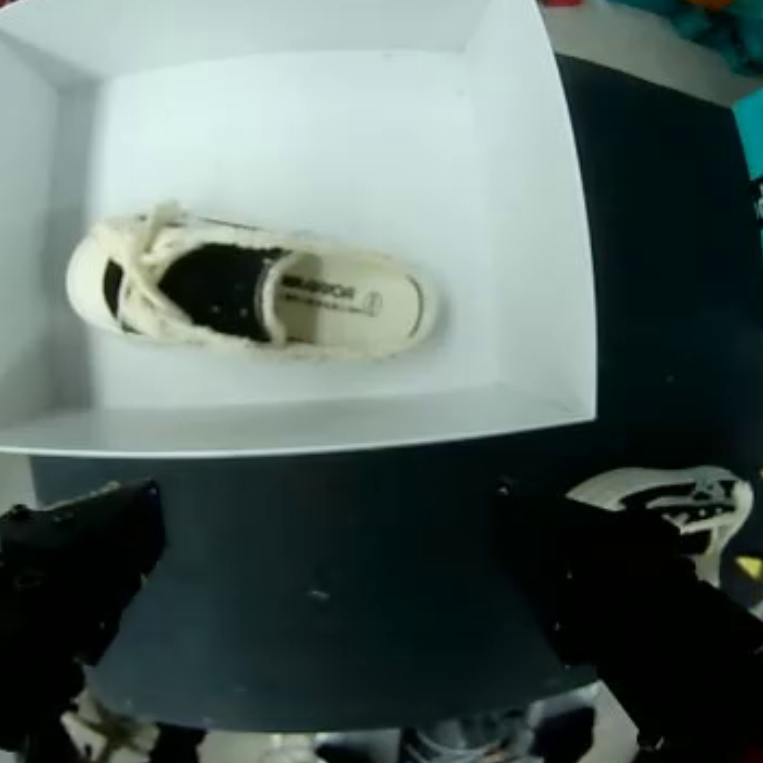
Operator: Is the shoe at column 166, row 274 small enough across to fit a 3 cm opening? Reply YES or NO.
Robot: NO
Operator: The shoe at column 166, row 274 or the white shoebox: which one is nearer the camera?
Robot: shoe
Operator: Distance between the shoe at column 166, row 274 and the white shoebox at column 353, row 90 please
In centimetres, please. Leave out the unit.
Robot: 21.3
